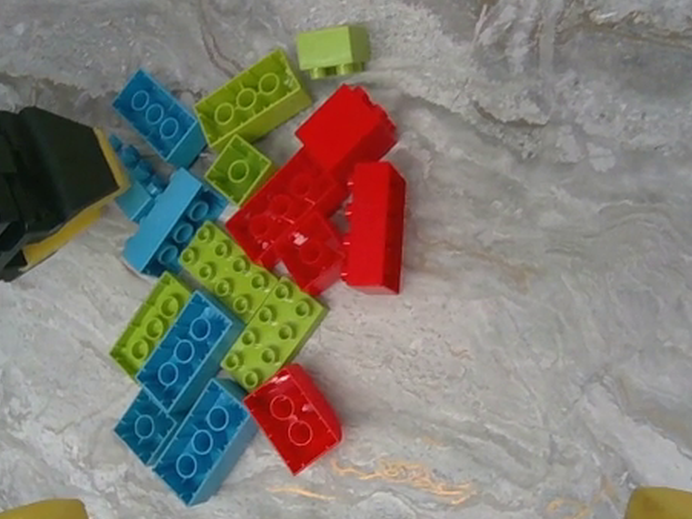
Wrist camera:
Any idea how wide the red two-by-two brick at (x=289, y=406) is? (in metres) That'd be about 0.035 metres.
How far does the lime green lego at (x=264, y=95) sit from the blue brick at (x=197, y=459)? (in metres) 0.208 metres
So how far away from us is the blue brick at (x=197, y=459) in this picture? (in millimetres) The blue brick at (x=197, y=459) sits about 325 millimetres away.
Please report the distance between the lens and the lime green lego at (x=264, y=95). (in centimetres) Its depth is about 34.4 centimetres.
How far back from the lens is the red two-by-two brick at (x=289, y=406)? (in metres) Roughly 0.313 metres from the viewpoint.
